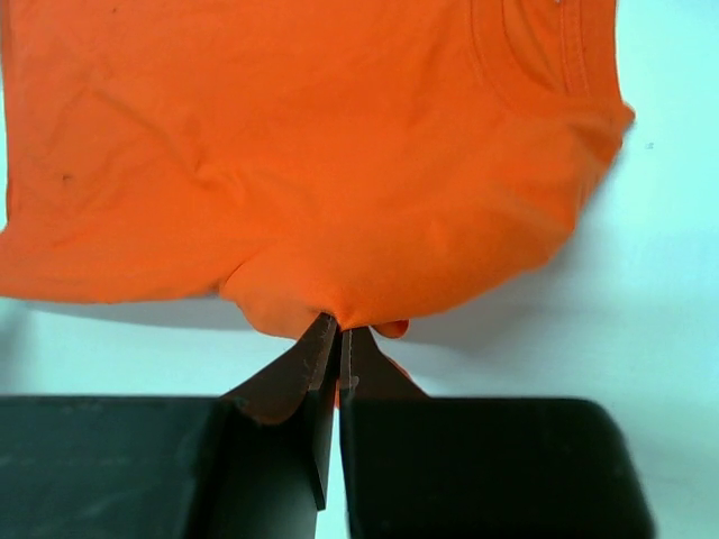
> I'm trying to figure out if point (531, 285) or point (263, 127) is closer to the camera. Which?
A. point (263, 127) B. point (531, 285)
B
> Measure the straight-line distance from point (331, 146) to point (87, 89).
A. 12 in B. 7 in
A
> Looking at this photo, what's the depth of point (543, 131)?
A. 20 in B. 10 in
B
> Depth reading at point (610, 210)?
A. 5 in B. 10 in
B
